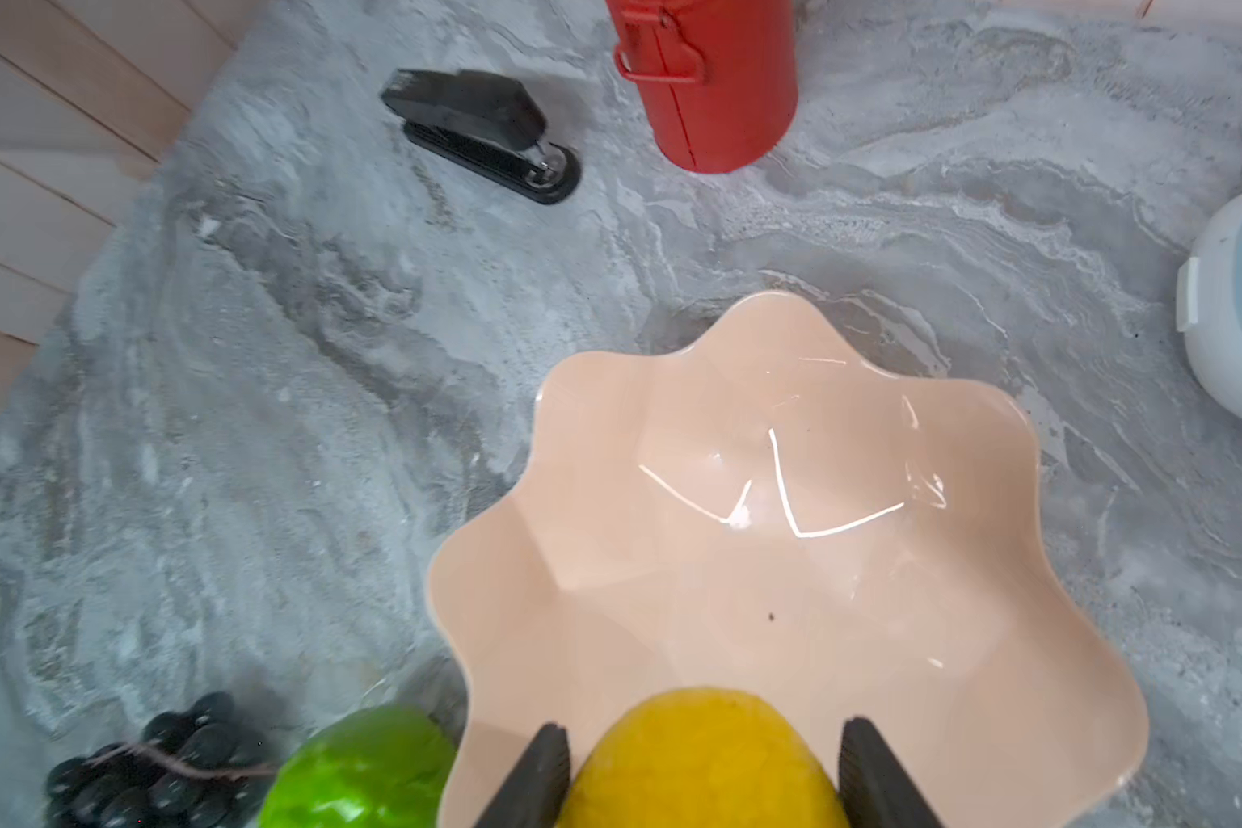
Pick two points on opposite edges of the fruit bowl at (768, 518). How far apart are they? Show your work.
Real size ≈ 24.8 cm
Edges: (439, 553), (1094, 628)
Size in pixels = √((1094 − 439)² + (628 − 553)²) = 659 px
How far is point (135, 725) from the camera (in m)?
0.325
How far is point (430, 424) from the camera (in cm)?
32.8
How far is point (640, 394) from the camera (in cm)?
25.3
